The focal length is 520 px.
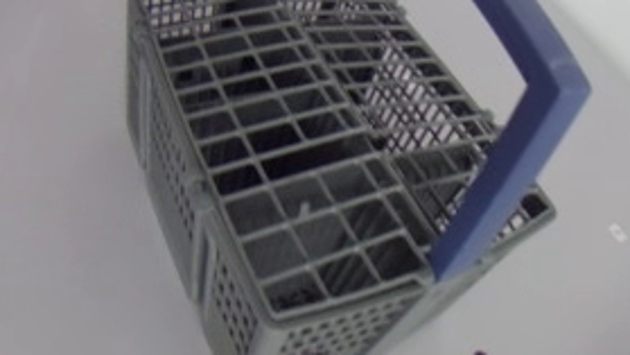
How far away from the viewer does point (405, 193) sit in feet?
0.65

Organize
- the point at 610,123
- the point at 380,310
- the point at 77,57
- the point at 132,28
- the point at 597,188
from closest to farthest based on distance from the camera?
the point at 380,310 → the point at 132,28 → the point at 77,57 → the point at 597,188 → the point at 610,123

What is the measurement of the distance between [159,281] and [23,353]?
0.297 feet

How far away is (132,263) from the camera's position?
28.4cm

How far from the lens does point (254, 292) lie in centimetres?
16.8

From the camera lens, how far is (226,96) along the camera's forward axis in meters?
0.23

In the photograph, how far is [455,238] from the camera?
168mm

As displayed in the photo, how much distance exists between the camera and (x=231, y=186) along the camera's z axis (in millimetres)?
199

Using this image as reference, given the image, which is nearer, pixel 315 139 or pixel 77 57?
pixel 315 139

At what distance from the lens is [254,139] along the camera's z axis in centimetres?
20.9

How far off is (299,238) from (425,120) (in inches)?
3.97

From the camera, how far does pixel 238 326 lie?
0.20m

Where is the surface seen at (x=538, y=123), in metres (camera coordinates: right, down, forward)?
(0.059, -0.016, 0.128)

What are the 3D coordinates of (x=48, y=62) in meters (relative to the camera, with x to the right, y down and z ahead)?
(-0.215, -0.095, 0.365)

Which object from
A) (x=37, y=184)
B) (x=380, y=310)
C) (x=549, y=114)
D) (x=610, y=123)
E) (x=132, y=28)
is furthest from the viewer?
(x=610, y=123)

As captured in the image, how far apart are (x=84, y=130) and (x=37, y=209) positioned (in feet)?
0.23

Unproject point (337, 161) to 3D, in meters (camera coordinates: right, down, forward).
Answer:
(0.009, -0.007, 0.213)

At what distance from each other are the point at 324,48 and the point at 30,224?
0.20 meters

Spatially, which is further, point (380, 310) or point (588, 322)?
point (588, 322)

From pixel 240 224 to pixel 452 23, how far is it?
447 mm

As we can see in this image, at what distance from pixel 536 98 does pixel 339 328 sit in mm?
110

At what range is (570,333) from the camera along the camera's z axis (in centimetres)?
32.5

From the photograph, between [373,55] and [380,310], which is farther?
[373,55]
